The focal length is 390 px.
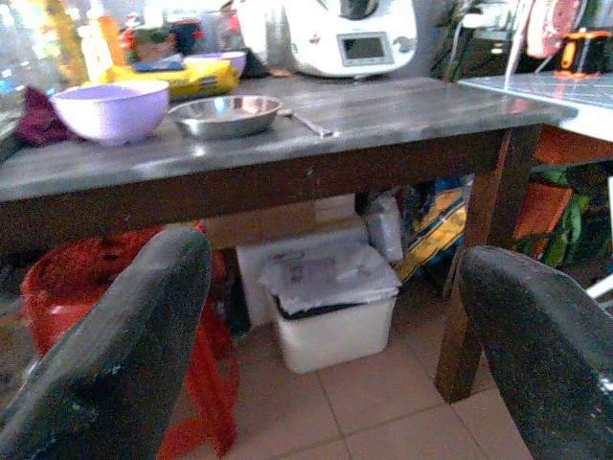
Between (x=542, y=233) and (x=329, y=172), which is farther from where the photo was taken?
(x=542, y=233)

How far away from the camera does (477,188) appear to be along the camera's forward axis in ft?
2.212

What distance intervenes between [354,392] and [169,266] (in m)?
0.988

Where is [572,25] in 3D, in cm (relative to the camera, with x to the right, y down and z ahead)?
(57.4, -44.7, 83.6)

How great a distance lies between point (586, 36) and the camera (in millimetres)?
785

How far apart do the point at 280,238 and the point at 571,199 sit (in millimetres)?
855

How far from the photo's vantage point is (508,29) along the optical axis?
895mm

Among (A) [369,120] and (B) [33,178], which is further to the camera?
(A) [369,120]

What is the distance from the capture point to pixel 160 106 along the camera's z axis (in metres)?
0.493

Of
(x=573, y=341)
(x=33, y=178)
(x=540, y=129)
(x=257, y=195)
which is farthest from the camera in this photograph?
(x=540, y=129)

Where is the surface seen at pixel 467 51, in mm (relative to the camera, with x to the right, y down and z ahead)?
(411, -464, 994)

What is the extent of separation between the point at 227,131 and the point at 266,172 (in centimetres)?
7.0

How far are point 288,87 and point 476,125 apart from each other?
0.409 meters

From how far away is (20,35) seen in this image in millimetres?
800

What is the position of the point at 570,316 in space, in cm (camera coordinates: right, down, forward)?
(4.4, 1.5, 6.5)

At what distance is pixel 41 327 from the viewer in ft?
2.048

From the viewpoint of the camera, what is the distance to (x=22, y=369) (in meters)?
0.841

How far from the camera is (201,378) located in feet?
2.430

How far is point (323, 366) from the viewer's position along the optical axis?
1.024m

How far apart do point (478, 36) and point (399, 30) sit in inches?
9.43

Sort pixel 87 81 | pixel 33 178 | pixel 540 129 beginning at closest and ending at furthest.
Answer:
pixel 33 178, pixel 540 129, pixel 87 81

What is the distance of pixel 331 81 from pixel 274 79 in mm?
143

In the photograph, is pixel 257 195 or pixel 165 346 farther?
pixel 257 195
